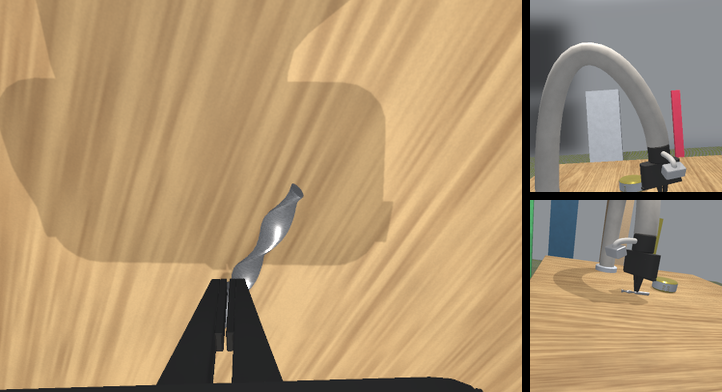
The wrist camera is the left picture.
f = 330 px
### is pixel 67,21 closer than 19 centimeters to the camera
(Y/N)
Y.

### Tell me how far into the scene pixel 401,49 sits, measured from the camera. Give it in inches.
3.6 inches.

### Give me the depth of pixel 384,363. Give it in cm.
14.7 centimeters.

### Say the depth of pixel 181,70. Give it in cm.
9.4 centimeters.

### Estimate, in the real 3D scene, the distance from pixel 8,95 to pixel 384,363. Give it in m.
0.173 meters.

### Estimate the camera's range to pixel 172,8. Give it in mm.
87 millimeters.

